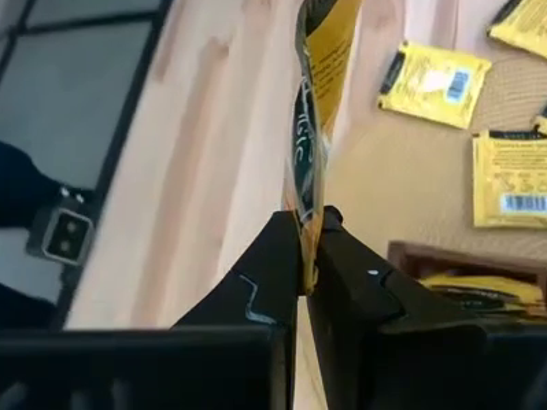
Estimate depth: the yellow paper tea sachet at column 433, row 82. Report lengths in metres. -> 0.363 metres
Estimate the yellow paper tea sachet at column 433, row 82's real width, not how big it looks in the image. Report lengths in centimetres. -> 7.4 centimetres
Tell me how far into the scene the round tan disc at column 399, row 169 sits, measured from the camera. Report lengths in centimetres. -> 35.2 centimetres
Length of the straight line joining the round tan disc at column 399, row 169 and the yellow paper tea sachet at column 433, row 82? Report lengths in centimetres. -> 7.8 centimetres
